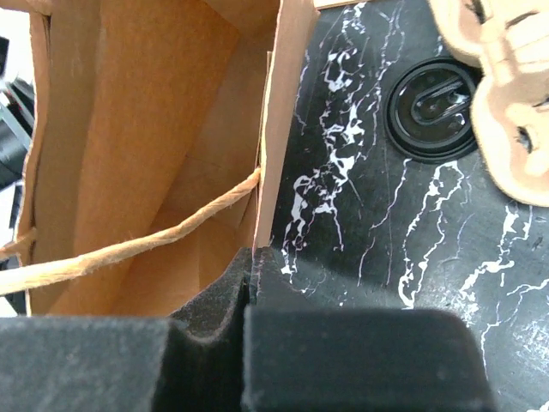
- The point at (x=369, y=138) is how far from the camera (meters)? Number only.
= 0.369
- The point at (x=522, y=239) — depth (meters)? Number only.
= 0.302
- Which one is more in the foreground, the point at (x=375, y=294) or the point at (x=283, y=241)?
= point at (x=375, y=294)
